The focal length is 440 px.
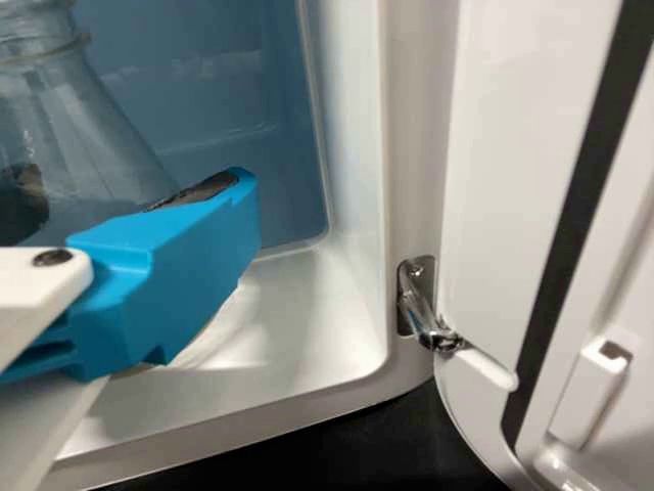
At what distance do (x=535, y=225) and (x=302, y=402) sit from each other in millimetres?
110

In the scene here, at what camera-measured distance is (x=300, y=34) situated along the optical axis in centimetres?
16.9

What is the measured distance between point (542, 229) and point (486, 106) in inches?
1.08

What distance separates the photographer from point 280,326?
18.7cm

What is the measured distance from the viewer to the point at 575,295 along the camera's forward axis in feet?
0.302

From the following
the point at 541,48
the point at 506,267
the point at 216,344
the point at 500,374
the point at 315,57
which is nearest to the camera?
the point at 541,48

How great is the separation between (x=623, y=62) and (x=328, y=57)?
93 millimetres

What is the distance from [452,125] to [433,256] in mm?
42

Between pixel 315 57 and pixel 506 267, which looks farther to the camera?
pixel 315 57

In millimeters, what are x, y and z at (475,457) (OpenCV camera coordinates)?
(55, 76, 162)

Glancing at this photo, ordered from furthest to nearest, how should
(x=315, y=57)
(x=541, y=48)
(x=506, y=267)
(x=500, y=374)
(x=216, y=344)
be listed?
(x=216, y=344), (x=315, y=57), (x=500, y=374), (x=506, y=267), (x=541, y=48)

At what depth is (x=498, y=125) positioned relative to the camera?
9.0 centimetres

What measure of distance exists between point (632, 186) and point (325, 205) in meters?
0.141

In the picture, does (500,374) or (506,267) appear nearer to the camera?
(506,267)

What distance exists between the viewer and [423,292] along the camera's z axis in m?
0.138

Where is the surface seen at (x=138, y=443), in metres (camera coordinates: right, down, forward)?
(-0.065, 0.070, 0.159)

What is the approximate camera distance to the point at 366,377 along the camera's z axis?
16.6 cm

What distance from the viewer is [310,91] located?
0.583 ft

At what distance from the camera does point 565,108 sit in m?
0.078

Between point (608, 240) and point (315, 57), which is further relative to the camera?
point (315, 57)

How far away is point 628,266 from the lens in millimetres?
85

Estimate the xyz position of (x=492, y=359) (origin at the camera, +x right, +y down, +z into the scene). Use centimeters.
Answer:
(4.8, 3.2, 12.7)

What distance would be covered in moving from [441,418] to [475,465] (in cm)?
2.0
